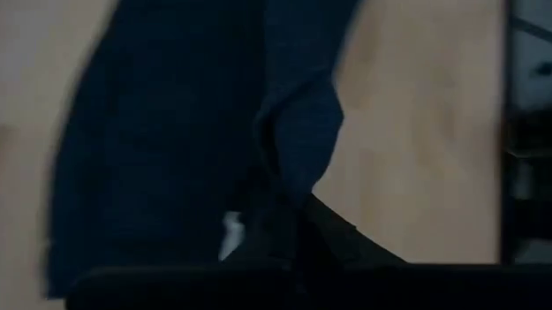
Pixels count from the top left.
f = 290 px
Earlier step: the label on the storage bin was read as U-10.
Depth estimate for the surface at (510, 62), please. Round it.
Answer: Around 31 cm.
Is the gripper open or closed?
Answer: It looks closed.
How far from the camera would you say the surface at (141, 155) is? Round it.
Answer: I'd say 20 cm.
Which of the surface at (393, 245) and the surface at (94, 171) is the camera farther from?
Answer: It would be the surface at (393, 245).
From this vantage point, how far off is the cloth at (296, 137)? Round it.
Answer: Approximately 11 cm.
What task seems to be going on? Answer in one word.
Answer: Folding
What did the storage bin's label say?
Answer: The storage bin's label said U-10.
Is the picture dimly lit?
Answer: Yes, the picture is quite dark.
